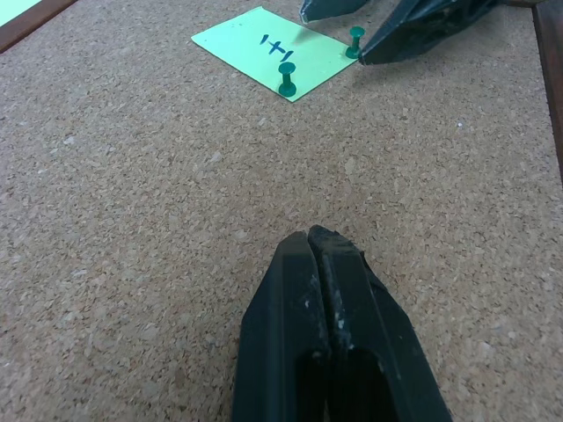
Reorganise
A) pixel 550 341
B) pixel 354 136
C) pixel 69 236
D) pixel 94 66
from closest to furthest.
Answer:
pixel 550 341 → pixel 69 236 → pixel 354 136 → pixel 94 66

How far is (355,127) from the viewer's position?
0.134m

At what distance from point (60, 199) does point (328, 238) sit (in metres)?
0.095

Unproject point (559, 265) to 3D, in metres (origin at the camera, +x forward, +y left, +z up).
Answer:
(0.098, -0.080, -0.014)

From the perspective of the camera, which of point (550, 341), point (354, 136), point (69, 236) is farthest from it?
point (354, 136)

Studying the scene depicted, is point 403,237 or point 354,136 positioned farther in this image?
point 354,136

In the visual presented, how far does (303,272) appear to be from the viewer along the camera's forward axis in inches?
2.84

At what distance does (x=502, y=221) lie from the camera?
4.22 inches

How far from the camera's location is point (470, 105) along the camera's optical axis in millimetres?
139

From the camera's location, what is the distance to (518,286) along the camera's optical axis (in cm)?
9.5

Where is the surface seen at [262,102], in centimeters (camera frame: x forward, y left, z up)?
(14.5, 0.8, 4.7)

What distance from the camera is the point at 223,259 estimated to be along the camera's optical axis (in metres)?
0.103

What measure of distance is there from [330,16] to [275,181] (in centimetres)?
11.2

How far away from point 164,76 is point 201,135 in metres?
0.047

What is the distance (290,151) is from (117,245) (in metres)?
0.067

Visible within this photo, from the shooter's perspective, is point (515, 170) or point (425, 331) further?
point (515, 170)

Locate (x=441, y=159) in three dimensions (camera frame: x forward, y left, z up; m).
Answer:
(0.123, -0.057, 0.020)

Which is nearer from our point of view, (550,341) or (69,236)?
(550,341)

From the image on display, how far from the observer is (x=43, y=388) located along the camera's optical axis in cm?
8.5

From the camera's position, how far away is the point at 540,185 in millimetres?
115

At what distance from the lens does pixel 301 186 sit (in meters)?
0.118

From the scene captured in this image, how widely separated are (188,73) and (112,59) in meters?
0.044

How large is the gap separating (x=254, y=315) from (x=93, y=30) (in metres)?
0.196
